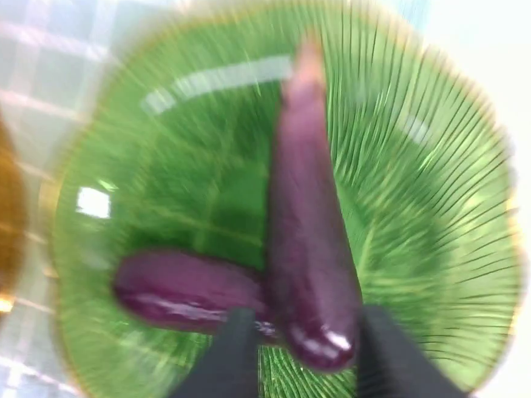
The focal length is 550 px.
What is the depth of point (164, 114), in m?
0.29
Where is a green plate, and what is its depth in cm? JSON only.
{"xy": [160, 184], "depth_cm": 29.8}
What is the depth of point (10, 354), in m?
0.33
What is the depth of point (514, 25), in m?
0.25
